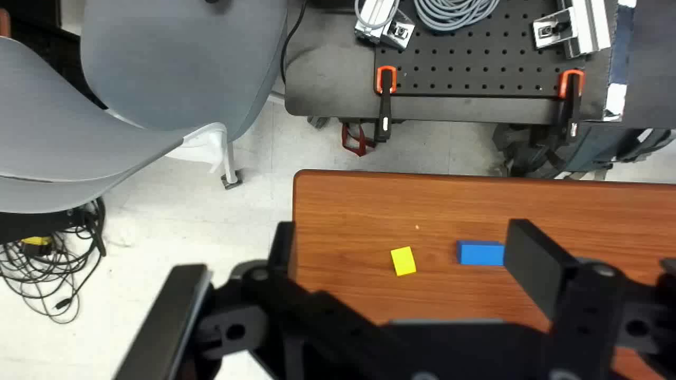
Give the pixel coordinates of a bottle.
no bottle in this image

How long would a straight line from the surface at 212,105 to the surface at 379,358 be?
909 millimeters

